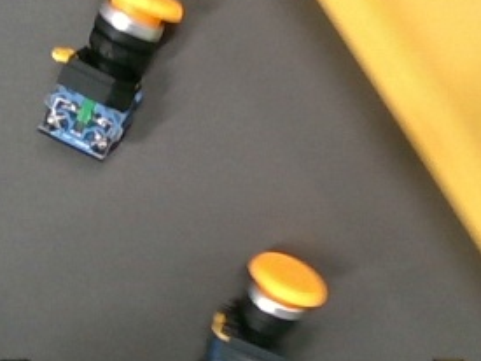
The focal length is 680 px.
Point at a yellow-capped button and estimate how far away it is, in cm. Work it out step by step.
Position in the image: (284, 277)
Opposite edges: (250, 261), (325, 299)
Size in pixels = sqrt((325 - 250)**2 + (299 - 261)**2) = 84 px
Real size ~ 4.1 cm
Depth = focal length * real size / size in pixels = 680 * 4.1 / 84 = 33.2 cm
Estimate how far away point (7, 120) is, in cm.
32.7
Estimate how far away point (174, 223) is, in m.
0.344
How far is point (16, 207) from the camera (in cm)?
33.8
